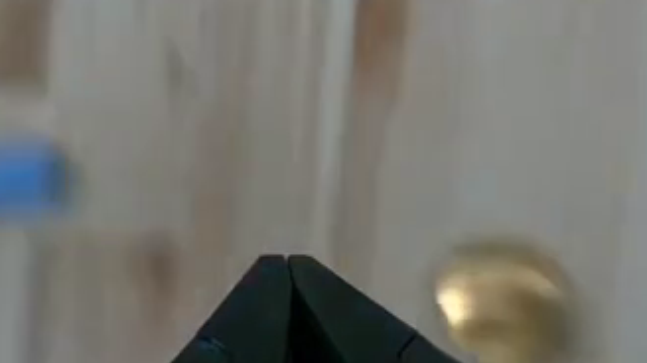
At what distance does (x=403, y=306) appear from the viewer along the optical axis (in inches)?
7.77

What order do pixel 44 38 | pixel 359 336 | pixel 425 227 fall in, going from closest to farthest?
pixel 359 336 → pixel 44 38 → pixel 425 227

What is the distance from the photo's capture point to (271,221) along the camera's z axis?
0.190 metres

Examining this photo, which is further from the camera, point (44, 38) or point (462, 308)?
point (462, 308)

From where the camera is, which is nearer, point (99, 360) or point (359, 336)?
point (359, 336)

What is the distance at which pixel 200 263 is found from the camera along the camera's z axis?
7.32 inches

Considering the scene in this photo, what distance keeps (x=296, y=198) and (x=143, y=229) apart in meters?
0.046

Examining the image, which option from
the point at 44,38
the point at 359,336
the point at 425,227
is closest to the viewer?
the point at 359,336

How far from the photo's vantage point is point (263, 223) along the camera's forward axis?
18.9 centimetres

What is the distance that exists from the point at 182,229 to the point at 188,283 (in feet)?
0.052

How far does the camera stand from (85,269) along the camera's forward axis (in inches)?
7.08

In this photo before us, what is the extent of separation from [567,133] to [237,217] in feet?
0.339

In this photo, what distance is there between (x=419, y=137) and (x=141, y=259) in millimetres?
90

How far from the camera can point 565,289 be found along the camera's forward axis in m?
0.206

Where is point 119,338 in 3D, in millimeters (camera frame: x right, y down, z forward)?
(-60, 46, 182)

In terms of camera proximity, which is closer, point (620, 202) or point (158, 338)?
point (158, 338)

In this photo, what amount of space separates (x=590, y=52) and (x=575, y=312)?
3.12 inches

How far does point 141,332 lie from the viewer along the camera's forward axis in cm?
18.3

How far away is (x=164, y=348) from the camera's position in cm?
18.4

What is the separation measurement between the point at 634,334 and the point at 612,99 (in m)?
0.072

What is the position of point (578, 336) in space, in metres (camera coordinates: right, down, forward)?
(0.077, 0.047, 0.207)

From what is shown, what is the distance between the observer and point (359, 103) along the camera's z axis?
194 mm

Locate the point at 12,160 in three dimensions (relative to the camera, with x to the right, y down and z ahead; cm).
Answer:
(-9.0, -0.6, 17.5)
